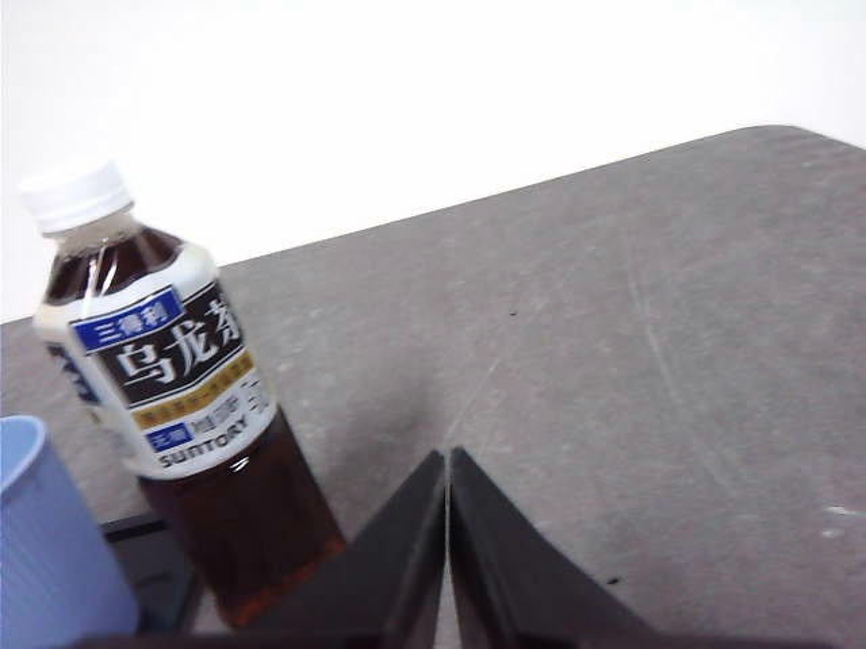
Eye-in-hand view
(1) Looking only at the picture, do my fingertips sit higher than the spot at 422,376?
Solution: No.
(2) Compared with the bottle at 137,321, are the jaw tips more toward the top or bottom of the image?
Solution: The jaw tips are nearer the bottom of the image than the bottle at 137,321.
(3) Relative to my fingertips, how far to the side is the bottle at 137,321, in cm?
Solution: About 10.1 cm left.
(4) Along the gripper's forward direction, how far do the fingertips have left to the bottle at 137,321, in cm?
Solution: Looks like 8.3 cm.
